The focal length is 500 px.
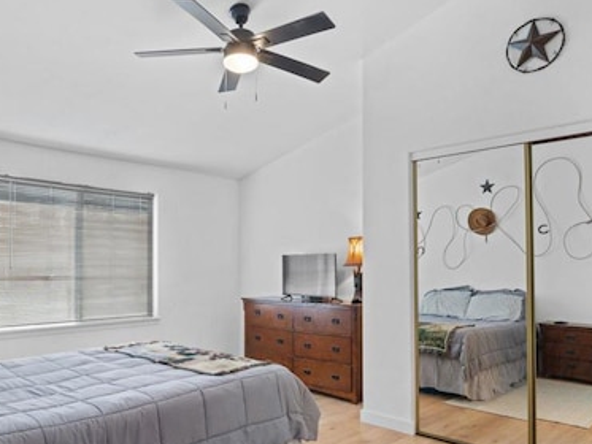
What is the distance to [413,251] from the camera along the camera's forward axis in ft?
12.1

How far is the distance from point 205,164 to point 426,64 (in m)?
2.69

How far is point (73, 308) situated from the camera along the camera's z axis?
15.3ft

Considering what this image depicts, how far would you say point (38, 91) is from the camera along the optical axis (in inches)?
143

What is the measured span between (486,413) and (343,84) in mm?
2839

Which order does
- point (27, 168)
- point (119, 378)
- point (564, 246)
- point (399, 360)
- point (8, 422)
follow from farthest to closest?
point (27, 168)
point (399, 360)
point (564, 246)
point (119, 378)
point (8, 422)

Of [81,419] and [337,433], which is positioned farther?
[337,433]

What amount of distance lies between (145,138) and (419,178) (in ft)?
8.33

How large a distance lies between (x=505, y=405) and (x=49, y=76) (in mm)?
3825

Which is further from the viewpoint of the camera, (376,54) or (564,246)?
(376,54)

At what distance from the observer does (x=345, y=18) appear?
3.53 meters

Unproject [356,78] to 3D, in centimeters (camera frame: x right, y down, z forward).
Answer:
(50, -120, 433)

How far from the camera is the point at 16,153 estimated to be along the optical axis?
4338 mm

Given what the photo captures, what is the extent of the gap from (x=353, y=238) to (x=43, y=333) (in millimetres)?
2966

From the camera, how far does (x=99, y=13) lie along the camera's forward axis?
9.76 ft

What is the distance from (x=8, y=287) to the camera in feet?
13.9

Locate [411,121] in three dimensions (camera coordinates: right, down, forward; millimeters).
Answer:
(848, -730, 3761)

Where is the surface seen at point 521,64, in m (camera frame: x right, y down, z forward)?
(1.42, -0.98, 3.27)

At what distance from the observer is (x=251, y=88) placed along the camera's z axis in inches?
165

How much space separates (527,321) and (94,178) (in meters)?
3.98

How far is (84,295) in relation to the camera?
476 cm

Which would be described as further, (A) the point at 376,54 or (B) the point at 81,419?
(A) the point at 376,54

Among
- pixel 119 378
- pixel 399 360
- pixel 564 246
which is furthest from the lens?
pixel 399 360
